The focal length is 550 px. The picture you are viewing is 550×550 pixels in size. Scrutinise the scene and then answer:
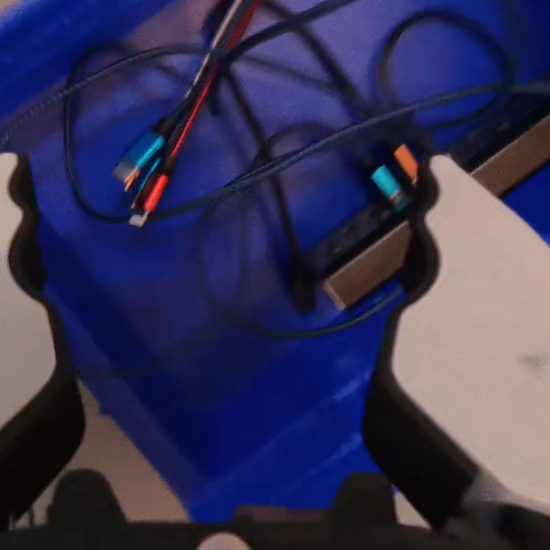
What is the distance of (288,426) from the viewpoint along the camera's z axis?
272 mm

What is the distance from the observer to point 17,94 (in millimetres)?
215

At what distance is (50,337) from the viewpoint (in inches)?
3.04

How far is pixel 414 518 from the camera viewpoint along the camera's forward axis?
345mm

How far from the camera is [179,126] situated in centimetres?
24.3

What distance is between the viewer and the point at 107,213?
0.264 metres

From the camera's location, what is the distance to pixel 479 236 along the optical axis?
0.101 metres

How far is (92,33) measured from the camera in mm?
202
